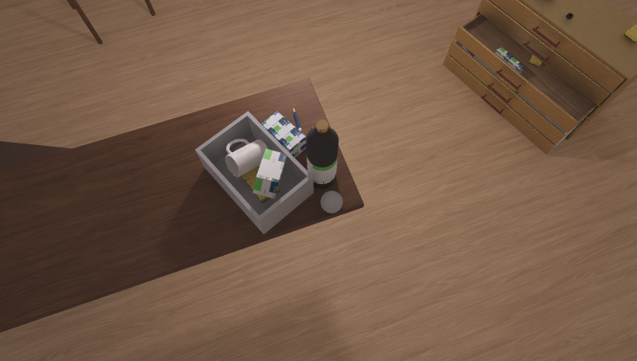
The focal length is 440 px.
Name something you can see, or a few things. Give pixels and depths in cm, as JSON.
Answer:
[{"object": "ball", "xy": [331, 202], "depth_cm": 128.1}, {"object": "mug", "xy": [244, 156], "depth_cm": 128.8}, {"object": "box", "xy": [285, 134], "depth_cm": 136.1}]

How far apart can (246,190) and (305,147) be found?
0.235 metres

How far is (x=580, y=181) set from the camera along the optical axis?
92.48 inches

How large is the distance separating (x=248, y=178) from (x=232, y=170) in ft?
0.175

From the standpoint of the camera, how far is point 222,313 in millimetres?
2073

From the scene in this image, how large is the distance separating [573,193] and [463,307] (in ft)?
2.876

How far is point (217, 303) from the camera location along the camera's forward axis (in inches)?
82.38

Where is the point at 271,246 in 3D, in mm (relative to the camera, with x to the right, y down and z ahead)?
(-240, 332, 2206)

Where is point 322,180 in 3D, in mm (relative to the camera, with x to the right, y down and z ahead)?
(12, 0, 1307)

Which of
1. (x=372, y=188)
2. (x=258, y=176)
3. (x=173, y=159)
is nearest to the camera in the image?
(x=258, y=176)

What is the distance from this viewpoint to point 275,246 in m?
2.206

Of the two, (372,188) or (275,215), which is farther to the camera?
(372,188)

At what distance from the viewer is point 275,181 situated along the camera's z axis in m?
1.197

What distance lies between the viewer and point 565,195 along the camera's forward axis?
231.5cm

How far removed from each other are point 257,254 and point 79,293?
1023mm

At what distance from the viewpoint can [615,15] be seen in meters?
2.108

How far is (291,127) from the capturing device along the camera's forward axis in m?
1.372

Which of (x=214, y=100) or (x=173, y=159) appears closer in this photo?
(x=173, y=159)
